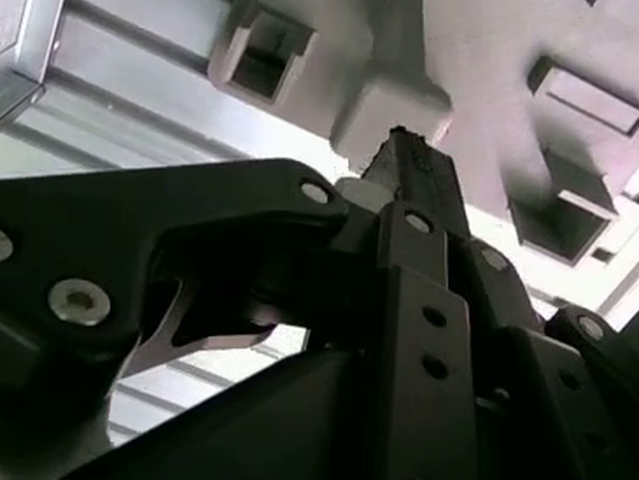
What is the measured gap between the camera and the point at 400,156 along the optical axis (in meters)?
0.154

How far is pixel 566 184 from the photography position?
1.048 feet

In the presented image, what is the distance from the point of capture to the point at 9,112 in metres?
0.323

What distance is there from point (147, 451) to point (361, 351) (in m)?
0.035

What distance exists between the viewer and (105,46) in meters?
0.345

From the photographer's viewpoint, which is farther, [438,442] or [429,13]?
[429,13]

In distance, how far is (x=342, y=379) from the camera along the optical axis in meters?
0.089

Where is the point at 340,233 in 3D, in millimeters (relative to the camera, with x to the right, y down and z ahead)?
(4, -1, 121)

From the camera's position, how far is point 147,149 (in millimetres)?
375

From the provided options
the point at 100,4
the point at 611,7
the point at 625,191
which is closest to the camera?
the point at 611,7

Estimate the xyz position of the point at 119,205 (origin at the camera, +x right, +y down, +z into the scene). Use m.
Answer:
(-0.027, -0.005, 0.095)

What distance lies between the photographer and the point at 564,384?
0.094 meters

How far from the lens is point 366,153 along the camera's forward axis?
0.665 ft

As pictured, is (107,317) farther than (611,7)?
No

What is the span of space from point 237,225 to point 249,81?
0.217m

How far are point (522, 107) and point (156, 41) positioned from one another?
18.2 cm

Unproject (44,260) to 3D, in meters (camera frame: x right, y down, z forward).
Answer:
(-0.031, 0.002, 0.081)

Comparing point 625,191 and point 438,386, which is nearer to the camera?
point 438,386

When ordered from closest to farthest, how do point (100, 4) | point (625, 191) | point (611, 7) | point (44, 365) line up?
1. point (44, 365)
2. point (611, 7)
3. point (100, 4)
4. point (625, 191)

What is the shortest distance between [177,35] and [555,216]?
0.700 feet

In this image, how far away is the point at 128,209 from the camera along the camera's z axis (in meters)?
0.095

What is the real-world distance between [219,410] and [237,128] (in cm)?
29.7

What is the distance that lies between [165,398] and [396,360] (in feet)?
1.382
